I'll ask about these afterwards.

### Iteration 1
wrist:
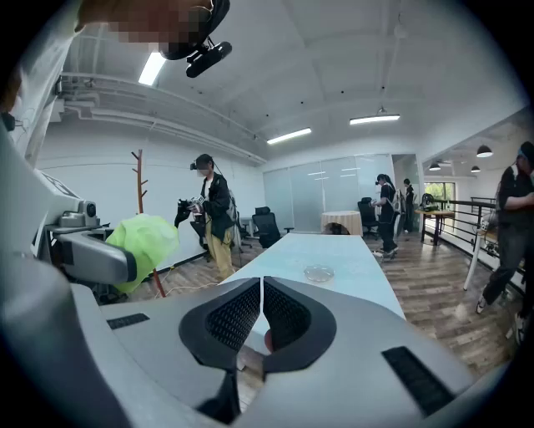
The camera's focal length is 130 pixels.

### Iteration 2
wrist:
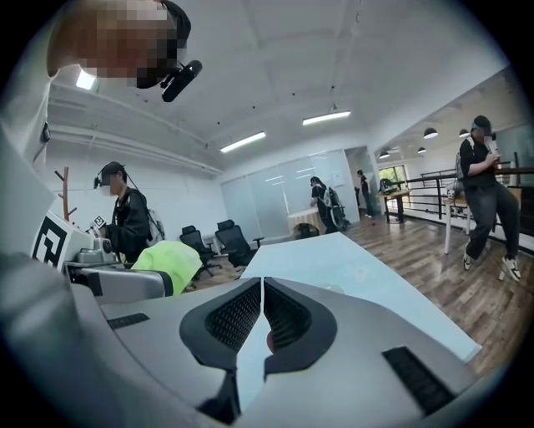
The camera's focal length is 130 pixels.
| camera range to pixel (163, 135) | 2.2 m |
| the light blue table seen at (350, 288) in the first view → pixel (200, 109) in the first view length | 3.3 m |
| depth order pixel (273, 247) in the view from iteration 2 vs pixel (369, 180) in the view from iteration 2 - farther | Pixel (369, 180) in the view from iteration 2 |
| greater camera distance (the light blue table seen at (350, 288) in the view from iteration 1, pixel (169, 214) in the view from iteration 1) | Pixel (169, 214) in the view from iteration 1 |
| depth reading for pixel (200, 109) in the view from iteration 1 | 1.9 m |
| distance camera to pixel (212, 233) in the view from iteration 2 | 3.3 m |
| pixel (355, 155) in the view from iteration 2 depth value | 3.6 m |
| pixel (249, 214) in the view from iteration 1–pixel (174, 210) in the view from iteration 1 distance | 2.2 m |
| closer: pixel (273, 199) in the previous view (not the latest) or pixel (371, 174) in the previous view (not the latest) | Pixel (371, 174) in the previous view (not the latest) |
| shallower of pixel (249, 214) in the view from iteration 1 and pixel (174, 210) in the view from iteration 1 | Pixel (174, 210) in the view from iteration 1 |
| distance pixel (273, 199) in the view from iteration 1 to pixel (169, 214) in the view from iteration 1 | 3.2 m |
